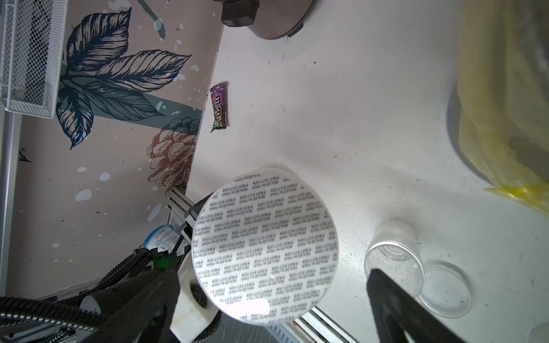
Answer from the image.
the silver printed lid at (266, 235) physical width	83 mm
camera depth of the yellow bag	94 mm
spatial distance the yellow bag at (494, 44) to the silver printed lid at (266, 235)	145 mm
